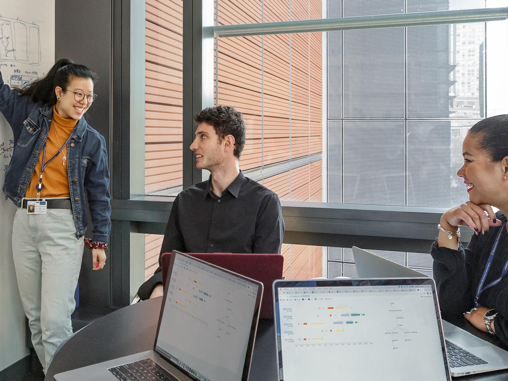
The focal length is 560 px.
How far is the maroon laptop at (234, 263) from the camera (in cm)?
179.4
